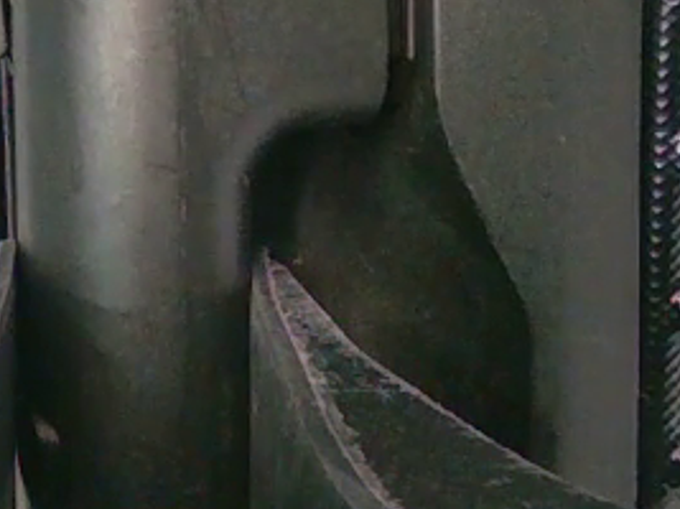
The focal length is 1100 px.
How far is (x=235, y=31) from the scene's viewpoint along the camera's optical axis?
0.125 metres

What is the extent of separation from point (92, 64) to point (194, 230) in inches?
0.88

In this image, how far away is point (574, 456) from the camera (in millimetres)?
145

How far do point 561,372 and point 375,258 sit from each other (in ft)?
0.086

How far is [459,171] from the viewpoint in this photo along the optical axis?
13.7 centimetres

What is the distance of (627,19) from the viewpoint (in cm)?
13.6

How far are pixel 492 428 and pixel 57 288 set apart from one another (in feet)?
0.187

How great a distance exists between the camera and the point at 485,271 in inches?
5.51

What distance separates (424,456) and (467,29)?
6.3cm

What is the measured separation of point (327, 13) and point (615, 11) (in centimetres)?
3.4

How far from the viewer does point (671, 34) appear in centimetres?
14.0

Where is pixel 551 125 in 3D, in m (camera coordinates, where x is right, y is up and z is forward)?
(0.024, 0.016, 0.136)

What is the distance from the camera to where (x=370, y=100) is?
13.3 centimetres

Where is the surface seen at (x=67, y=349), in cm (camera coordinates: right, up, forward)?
(-3.2, -1.1, 12.8)

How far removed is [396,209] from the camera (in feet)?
0.456

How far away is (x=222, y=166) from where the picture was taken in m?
0.127

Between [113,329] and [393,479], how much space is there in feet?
0.185

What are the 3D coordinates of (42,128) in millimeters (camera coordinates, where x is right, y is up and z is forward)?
(-36, 15, 127)
